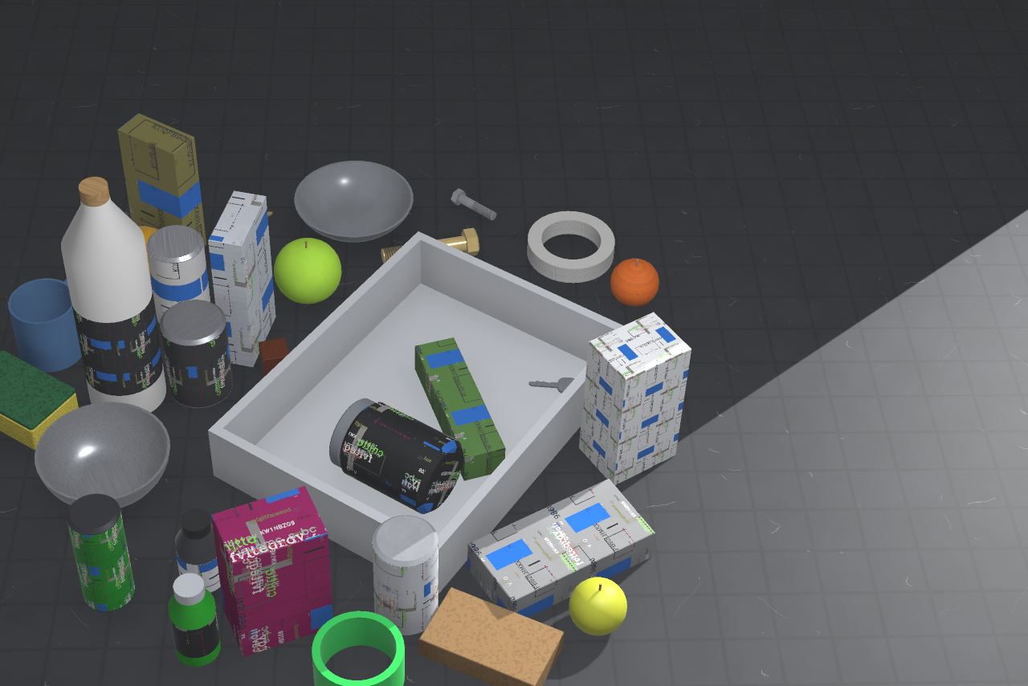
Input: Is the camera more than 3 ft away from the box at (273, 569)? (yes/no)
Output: yes
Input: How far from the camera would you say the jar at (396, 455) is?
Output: approx. 6.2 ft
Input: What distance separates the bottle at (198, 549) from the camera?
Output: approx. 5.9 ft
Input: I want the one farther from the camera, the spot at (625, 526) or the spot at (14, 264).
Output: the spot at (14, 264)
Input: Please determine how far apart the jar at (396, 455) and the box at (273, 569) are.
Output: approx. 0.7 ft
